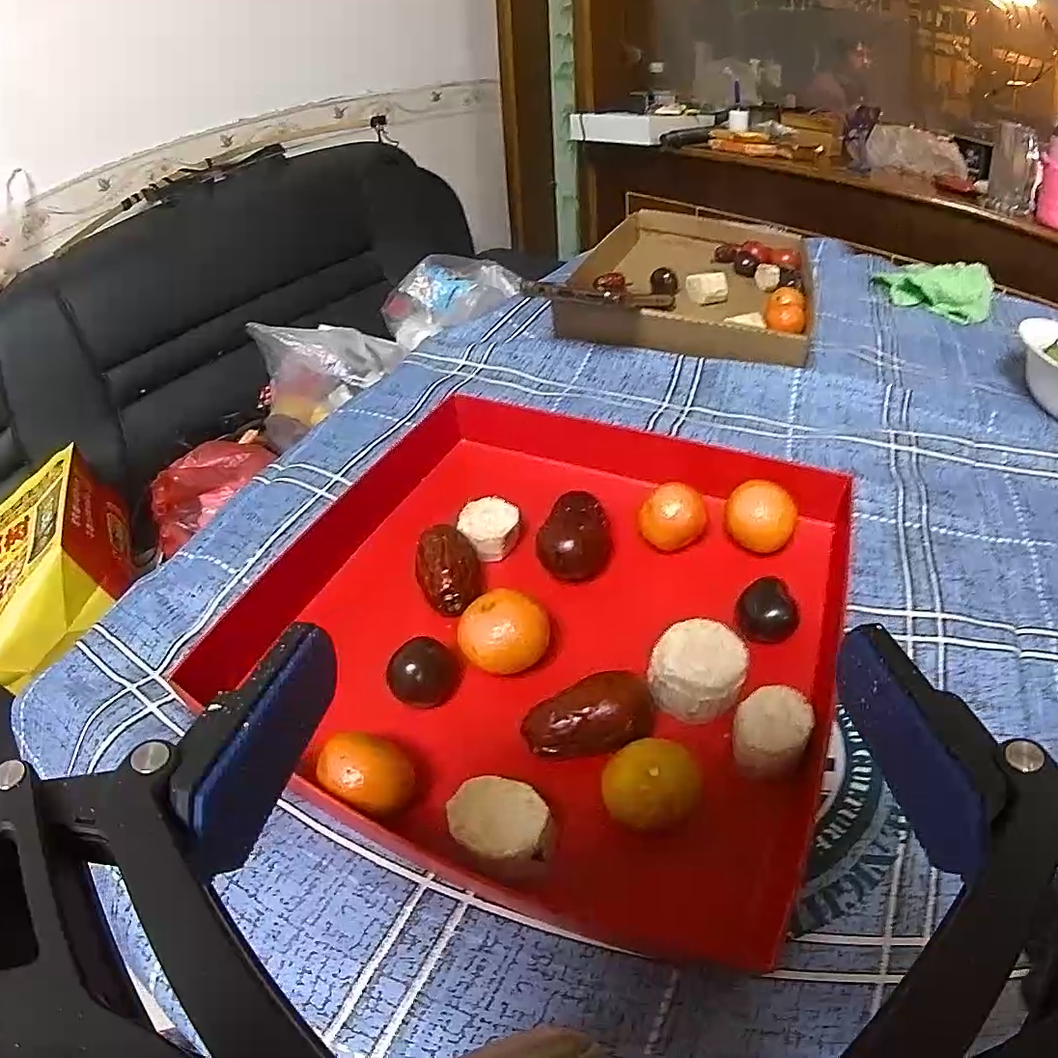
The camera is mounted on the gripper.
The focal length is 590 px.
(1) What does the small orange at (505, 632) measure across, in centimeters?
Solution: Around 3.5 cm across.
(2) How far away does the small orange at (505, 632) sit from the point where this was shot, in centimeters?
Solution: 21.6 cm, roughly.
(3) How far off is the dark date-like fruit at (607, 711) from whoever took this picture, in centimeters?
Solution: I'd estimate 18.8 cm.
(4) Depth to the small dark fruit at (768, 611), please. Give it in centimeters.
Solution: It's roughly 23.2 cm from the lens.
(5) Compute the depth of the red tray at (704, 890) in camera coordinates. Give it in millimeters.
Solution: Estimated at 154 mm.
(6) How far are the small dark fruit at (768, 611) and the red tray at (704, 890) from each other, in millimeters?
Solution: Close to 117 mm.
